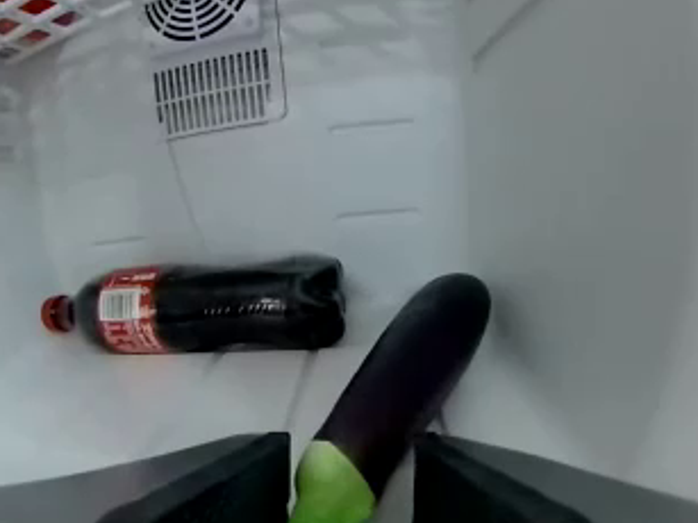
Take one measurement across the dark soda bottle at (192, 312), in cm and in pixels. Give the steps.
Actual span ≈ 5.3 cm
Endpoints: (191, 267), (193, 352)
Apparent span = √((193 − 191)² + (352 − 267)²) = 85 px
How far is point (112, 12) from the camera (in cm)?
17.9
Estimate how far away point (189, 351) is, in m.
0.20
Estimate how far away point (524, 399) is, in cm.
13.5
